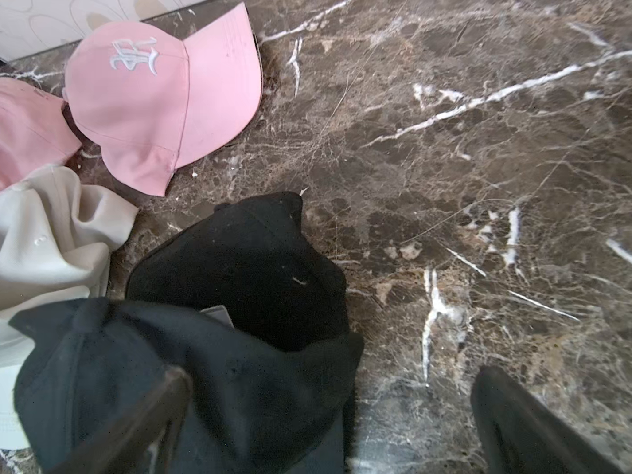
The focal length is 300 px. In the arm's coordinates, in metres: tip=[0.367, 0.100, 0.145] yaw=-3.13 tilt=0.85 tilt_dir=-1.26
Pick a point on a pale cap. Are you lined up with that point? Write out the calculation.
Pale cap: pixel (47, 225)
Spot straight below the gripper: (393, 352)
Offset right in the image ≈ -0.295 m
Offset up in the image ≈ 0.095 m
Image right, in the arm's axes = (cos(yaw), sin(yaw)) = (cos(-3.13), sin(-3.13)) = (-1.000, -0.012)
Image up, in the arm's axes = (-sin(yaw), cos(yaw)) = (0.012, -1.000)
Move = offset right × image right + offset up × image up = -0.295 × (-1.000, -0.012) + 0.095 × (0.012, -1.000) = (0.296, -0.091) m
Goal = tip + move = (0.367, 0.100) + (0.296, -0.091) = (0.663, 0.009) m
Distance to move = √(0.296² + (-0.091)²) = 0.310 m
Lined up (within 0.02 m)? 0.310 ≥ 0.02, so no
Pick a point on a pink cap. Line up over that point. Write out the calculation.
Pink cap: pixel (158, 96)
Spot straight below the gripper: (393, 352)
Offset right in the image ≈ -0.213 m
Offset up in the image ≈ 0.219 m
Image right, in the arm's axes = (cos(yaw), sin(yaw)) = (cos(-3.13), sin(-3.13)) = (-1.000, -0.012)
Image up, in the arm's axes = (-sin(yaw), cos(yaw)) = (0.012, -1.000)
Move = offset right × image right + offset up × image up = -0.213 × (-1.000, -0.012) + 0.219 × (0.012, -1.000) = (0.216, -0.216) m
Goal = tip + move = (0.367, 0.100) + (0.216, -0.216) = (0.583, -0.116) m
Distance to move = √(0.216² + (-0.216)²) = 0.305 m
Lined up already (within 0.02 m)? 0.305 ≥ 0.02, so no
